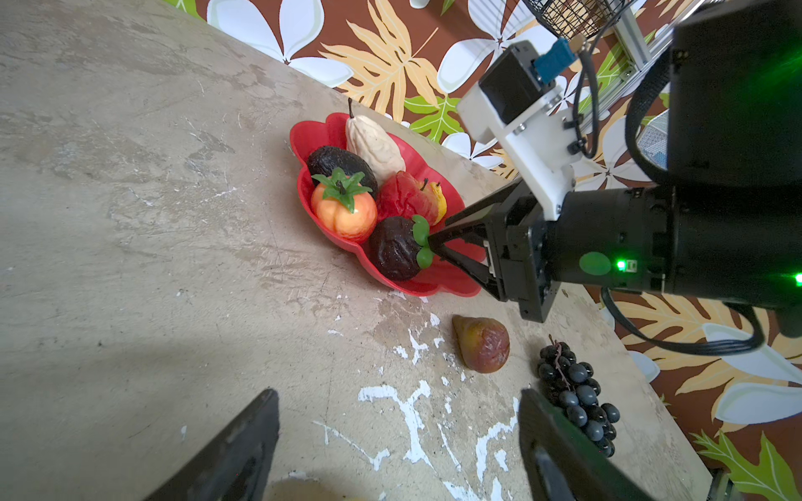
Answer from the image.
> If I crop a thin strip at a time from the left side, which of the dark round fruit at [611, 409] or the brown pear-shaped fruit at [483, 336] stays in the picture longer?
the dark round fruit
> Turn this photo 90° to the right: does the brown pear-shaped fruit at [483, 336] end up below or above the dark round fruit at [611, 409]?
above
